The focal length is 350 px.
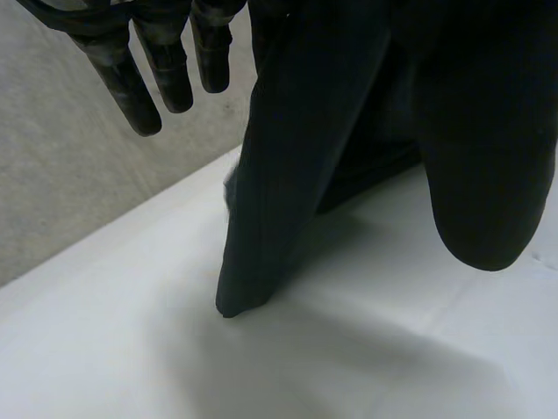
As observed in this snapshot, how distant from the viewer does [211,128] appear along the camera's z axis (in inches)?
25.82

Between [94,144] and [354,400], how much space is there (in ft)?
1.79

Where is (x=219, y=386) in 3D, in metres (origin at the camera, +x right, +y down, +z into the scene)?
(-0.030, 0.090, 0.174)

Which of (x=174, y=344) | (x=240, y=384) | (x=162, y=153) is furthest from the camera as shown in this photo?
(x=162, y=153)

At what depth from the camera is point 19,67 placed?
481 millimetres

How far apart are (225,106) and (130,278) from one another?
1.424 ft

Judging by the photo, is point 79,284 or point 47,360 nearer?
point 47,360

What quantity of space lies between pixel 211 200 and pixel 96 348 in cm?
22.2

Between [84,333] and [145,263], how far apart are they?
0.09m

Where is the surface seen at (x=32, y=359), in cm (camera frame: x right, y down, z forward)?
(-19.4, 11.8, 26.8)

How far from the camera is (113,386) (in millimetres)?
201

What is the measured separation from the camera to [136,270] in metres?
0.33

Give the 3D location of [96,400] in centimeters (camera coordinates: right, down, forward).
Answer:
(-10.5, 11.0, 19.6)

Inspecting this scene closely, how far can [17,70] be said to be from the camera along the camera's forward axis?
47.9 centimetres

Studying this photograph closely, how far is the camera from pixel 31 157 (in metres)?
0.50

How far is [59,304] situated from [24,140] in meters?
0.28

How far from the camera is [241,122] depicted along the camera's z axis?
2.272 feet

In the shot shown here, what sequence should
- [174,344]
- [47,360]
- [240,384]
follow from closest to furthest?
1. [240,384]
2. [174,344]
3. [47,360]

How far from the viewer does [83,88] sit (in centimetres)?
52.7

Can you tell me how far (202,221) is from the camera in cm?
37.8

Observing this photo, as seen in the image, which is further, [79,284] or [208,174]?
[208,174]

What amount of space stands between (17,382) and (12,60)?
1.445ft

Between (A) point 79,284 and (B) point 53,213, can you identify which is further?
(B) point 53,213
